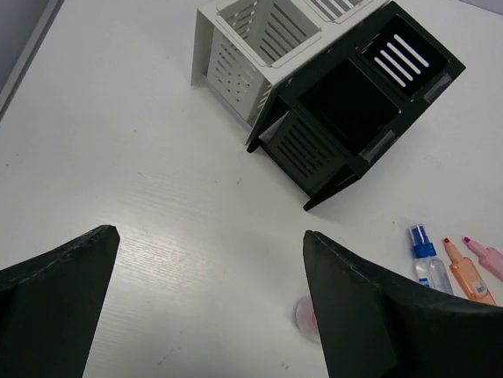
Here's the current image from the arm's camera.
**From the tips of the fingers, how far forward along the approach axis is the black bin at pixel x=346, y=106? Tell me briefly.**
Roughly 23.8 cm ahead of the tips.

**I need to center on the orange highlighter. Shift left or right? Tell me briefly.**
Easy: right.

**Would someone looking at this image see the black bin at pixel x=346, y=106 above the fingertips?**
Yes.

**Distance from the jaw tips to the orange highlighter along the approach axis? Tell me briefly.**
12.0 cm or so.

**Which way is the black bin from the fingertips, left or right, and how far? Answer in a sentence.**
That's 14.1 cm right.

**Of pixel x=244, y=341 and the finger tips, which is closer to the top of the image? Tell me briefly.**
The finger tips are nearer the top of the image than pixel x=244, y=341.

